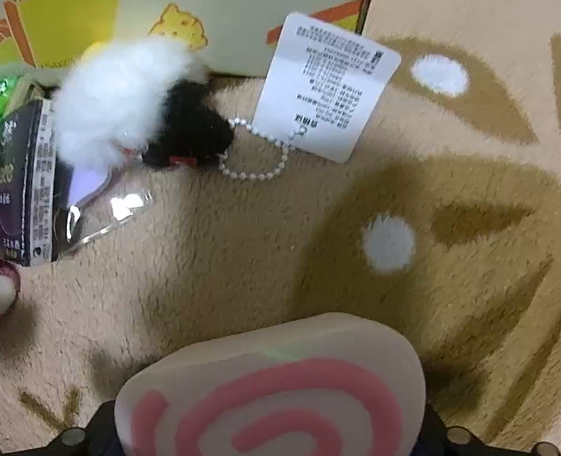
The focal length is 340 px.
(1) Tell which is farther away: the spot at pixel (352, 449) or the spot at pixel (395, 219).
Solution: spot at pixel (395, 219)
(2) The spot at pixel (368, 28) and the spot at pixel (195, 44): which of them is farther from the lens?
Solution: spot at pixel (368, 28)
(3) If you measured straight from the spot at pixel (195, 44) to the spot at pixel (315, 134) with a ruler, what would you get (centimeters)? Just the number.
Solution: 6
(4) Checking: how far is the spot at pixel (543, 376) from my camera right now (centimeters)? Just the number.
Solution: 10
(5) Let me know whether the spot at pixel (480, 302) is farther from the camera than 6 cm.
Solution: yes
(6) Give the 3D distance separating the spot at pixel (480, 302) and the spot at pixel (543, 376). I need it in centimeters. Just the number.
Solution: 5
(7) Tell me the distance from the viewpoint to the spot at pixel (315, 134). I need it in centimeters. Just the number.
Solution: 12
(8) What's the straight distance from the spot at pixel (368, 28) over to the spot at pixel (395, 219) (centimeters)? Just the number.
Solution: 10
